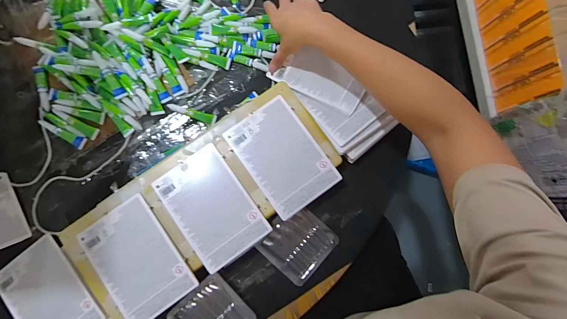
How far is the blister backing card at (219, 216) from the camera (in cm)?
45.1
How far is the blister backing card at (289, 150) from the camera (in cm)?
46.2
